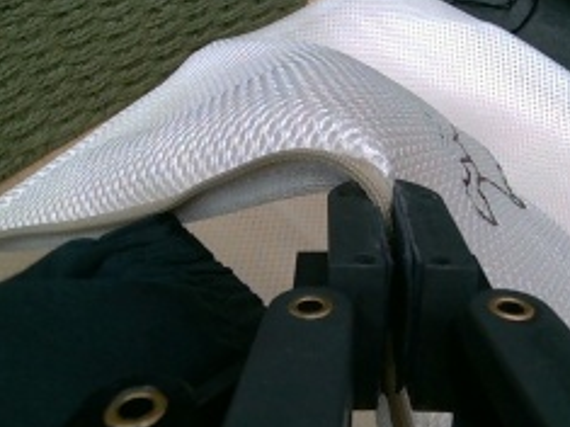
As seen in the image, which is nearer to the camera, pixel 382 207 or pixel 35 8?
pixel 382 207

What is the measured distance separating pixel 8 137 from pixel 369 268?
27.2cm

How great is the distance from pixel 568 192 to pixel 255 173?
0.828 feet

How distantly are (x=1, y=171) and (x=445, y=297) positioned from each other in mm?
291

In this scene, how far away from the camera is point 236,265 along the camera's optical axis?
0.283 metres

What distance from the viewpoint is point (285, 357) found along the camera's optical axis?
0.212 feet

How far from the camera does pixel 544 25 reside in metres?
1.417

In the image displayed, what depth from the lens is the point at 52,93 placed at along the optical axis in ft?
0.977

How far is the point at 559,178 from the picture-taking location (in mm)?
320

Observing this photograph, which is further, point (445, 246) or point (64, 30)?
point (64, 30)

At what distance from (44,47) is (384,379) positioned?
10.29 inches

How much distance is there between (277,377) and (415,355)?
2.9cm

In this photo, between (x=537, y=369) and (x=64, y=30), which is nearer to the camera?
(x=537, y=369)

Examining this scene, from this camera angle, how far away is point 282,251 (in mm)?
288

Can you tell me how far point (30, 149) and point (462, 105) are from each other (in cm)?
27.1

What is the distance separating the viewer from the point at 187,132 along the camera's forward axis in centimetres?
15.9

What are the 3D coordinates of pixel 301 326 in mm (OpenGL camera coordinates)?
(2, -15, -70)

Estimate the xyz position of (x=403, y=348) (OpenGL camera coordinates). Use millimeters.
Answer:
(19, -21, -82)

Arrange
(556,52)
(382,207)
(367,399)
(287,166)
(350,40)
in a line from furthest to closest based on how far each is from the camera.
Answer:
(556,52)
(350,40)
(287,166)
(382,207)
(367,399)

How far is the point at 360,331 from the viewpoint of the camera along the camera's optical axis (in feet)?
0.268

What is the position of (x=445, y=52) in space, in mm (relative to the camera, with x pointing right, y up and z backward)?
(116, 116, -369)

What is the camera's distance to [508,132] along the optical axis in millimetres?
341

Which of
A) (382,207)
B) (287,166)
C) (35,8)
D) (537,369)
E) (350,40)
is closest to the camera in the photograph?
(537,369)
